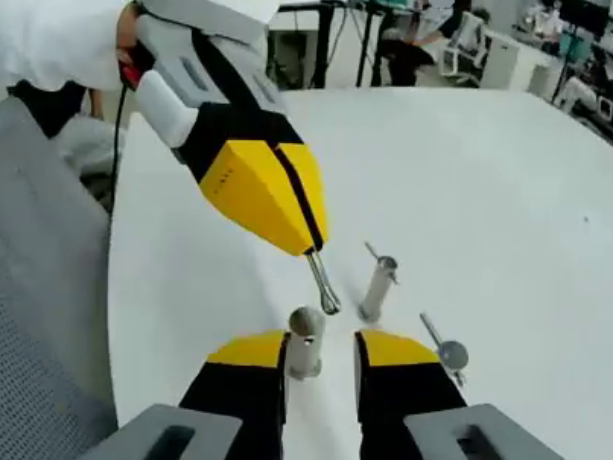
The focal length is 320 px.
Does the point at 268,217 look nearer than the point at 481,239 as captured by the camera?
Yes

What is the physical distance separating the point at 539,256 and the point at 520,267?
4.0 cm

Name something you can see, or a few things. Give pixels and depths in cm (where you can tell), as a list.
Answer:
- short silver cylindrical metal pin (304, 340): 16.4 cm
- thin silver wire cotter pin (320, 279)

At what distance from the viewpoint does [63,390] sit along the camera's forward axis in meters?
0.16

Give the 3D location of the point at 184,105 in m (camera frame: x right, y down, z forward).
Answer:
(-0.046, -0.045, 0.108)

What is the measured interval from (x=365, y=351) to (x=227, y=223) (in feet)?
0.77

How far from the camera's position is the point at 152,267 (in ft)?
0.86

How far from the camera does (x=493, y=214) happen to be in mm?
345

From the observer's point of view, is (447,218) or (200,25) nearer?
(200,25)

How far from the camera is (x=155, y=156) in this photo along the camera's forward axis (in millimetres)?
384

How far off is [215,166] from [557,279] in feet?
1.15

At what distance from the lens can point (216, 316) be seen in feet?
0.77

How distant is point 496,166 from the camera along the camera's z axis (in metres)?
0.43

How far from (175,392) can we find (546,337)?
11.91 inches

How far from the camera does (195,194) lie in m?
0.34

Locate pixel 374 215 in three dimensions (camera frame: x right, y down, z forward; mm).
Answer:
(71, -14, 332)

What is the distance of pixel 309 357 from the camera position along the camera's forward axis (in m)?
0.18

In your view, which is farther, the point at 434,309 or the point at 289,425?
the point at 434,309
